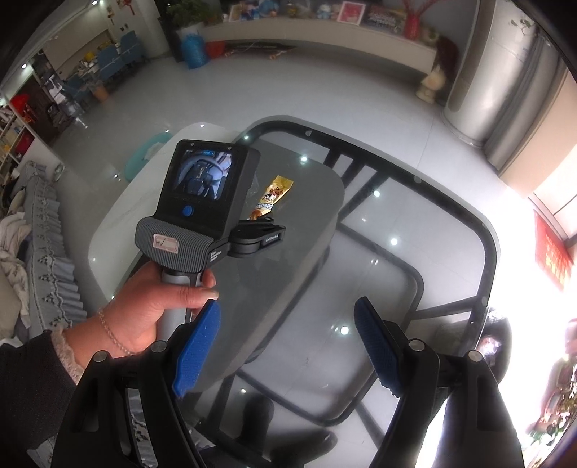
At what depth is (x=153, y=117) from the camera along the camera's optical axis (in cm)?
147.5

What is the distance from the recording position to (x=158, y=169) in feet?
1.845

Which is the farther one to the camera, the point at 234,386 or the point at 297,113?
the point at 297,113

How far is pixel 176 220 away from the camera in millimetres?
185

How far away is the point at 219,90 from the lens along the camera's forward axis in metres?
1.442

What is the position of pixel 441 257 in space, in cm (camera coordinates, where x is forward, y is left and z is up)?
(77.6, -65.4, -5.3)

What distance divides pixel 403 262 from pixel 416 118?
1.028m

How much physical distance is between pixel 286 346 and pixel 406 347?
2.373ft

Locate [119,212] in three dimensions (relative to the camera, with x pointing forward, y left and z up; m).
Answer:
(0.525, 0.509, 0.096)

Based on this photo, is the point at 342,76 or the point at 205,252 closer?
the point at 205,252

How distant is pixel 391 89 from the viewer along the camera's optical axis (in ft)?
4.044

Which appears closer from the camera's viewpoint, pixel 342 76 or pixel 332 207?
pixel 332 207

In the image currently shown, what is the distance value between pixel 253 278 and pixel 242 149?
0.912ft

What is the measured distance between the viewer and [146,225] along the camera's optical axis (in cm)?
17.4

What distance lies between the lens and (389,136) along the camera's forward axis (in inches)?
41.05

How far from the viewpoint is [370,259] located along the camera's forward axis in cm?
80.6

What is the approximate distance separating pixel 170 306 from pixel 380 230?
83.5 centimetres

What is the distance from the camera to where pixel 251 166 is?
0.620 feet

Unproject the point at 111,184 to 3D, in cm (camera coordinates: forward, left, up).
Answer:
(120.7, 128.9, 44.2)

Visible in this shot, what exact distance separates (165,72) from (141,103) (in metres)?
0.824

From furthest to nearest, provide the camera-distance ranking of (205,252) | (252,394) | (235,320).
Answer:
(252,394)
(235,320)
(205,252)

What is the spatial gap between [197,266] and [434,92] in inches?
73.56

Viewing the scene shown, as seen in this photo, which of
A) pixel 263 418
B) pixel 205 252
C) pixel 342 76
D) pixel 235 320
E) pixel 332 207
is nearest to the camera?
pixel 205 252

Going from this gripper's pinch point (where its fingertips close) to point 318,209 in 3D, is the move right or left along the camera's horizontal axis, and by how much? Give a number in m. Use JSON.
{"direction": "right", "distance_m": 0.062}

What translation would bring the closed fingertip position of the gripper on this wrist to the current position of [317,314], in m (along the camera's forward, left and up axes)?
(0.628, -0.106, -0.210)

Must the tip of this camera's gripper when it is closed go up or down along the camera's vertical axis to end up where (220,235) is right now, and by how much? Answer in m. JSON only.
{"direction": "up", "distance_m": 0.044}

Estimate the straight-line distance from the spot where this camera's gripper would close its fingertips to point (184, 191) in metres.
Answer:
0.140
